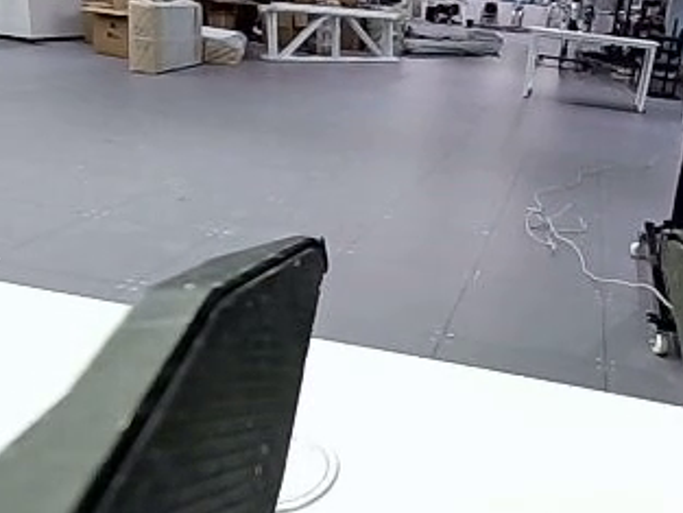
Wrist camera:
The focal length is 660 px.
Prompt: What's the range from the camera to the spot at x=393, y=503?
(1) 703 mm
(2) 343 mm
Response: (2) 343 mm

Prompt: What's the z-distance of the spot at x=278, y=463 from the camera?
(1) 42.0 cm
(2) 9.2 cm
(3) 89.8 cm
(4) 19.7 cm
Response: (2) 9.2 cm

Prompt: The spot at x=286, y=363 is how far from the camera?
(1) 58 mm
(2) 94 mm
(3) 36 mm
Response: (2) 94 mm

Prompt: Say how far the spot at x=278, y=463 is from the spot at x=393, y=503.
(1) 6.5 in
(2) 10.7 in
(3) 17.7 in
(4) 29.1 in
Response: (2) 10.7 in

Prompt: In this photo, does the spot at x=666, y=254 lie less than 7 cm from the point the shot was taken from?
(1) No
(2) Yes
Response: (1) No

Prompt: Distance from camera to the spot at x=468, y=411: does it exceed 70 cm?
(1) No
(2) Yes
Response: (1) No

